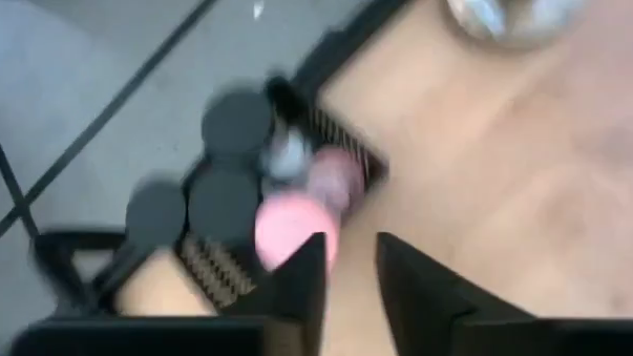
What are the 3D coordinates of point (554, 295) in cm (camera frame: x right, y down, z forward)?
(15.3, 7.5, 21.4)

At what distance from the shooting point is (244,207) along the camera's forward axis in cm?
18.1

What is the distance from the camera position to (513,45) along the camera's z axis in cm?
23.1

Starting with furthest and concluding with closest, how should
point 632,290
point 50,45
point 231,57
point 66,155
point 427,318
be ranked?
point 50,45 → point 66,155 → point 231,57 → point 632,290 → point 427,318

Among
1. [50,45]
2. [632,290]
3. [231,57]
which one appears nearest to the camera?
[632,290]

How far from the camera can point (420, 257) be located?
3.31 inches

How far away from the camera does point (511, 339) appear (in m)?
0.042

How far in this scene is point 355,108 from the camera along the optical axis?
27.9 cm

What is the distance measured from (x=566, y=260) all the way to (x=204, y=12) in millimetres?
1548

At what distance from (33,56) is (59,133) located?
1.698 feet

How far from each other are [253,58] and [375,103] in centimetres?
113.6

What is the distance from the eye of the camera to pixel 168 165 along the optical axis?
53.43 inches

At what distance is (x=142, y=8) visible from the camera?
1538mm

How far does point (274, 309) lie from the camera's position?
6.0cm

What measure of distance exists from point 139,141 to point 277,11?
778 mm

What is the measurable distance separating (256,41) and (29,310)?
4.871ft

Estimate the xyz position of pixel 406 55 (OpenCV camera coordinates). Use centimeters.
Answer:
(7.2, -9.8, 27.2)

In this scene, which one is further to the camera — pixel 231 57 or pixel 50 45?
pixel 50 45

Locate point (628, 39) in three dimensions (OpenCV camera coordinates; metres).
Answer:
(0.207, -0.092, 0.226)

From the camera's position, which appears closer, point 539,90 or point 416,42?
point 539,90

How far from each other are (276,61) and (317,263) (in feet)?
4.167

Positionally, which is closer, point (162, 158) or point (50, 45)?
point (162, 158)

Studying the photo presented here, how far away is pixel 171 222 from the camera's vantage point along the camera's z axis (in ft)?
0.635
